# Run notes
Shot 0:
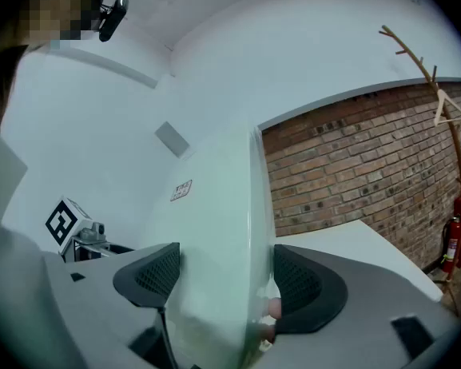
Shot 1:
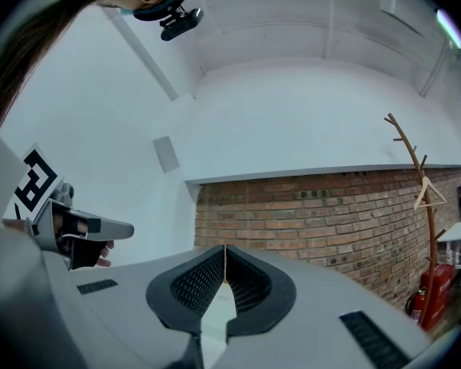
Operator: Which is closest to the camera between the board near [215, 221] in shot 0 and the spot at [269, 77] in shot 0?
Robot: board near [215, 221] in shot 0
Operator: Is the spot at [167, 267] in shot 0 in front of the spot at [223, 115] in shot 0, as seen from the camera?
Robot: yes
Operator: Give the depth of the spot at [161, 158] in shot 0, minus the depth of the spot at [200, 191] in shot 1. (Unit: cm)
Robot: -18.0
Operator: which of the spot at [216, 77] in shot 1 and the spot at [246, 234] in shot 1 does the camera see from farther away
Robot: spot at [216, 77] in shot 1
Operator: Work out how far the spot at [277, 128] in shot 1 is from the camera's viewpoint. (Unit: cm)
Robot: 70.0
